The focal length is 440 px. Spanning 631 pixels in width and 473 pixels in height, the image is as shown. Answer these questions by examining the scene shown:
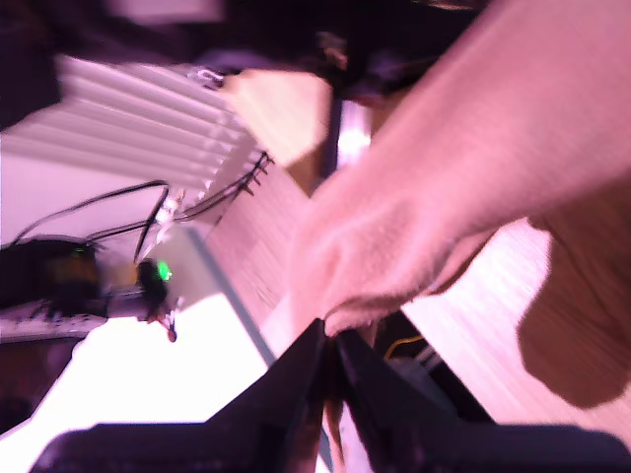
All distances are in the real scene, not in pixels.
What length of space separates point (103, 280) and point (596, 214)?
43.4 cm

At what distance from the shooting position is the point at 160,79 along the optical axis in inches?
40.66

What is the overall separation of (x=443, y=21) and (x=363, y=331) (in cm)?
9.8

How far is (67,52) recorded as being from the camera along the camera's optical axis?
16.6cm

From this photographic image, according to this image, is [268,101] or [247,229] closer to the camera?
[268,101]

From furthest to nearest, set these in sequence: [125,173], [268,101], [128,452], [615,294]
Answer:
[125,173], [268,101], [615,294], [128,452]

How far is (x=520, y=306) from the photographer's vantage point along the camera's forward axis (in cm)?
30.1

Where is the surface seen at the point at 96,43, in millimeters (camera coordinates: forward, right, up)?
(158, -80, 69)

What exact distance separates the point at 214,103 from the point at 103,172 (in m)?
0.33

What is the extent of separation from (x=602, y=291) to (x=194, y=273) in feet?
1.26

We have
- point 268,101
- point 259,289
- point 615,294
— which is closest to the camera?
point 615,294

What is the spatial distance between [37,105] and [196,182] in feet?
4.01

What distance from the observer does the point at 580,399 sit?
27.7cm

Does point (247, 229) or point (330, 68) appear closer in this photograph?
point (330, 68)

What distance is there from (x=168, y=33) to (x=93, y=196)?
3.561 feet

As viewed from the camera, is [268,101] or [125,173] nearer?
[268,101]

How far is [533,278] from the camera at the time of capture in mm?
298

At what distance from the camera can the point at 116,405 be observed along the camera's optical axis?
0.55 meters

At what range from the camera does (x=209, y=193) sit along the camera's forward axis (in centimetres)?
143.7

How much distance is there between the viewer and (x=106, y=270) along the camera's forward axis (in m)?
0.47

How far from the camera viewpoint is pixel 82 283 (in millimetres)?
425

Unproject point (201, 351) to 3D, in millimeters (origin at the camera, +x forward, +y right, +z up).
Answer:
(478, -129, -120)

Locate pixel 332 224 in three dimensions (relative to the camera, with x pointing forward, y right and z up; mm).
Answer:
(160, 4, 5)
